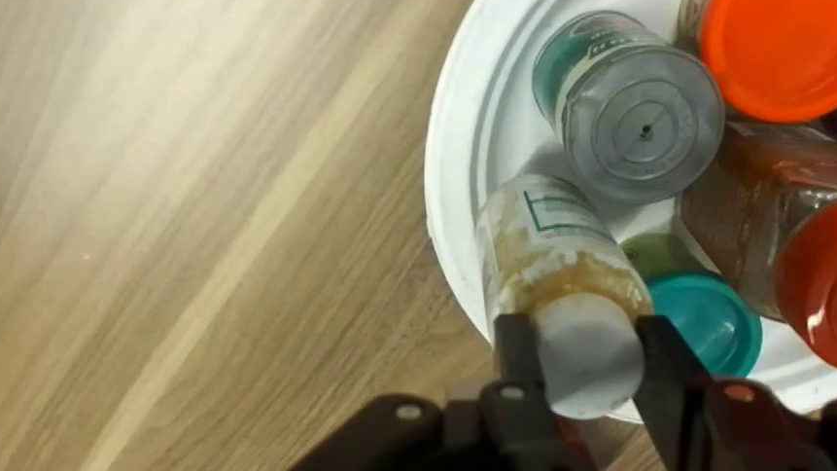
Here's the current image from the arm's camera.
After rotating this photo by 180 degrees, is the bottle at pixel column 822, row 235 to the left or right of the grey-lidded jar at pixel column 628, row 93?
left

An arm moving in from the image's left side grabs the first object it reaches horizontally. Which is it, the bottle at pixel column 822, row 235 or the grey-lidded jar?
the grey-lidded jar

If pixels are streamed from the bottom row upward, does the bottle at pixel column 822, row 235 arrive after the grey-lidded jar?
no

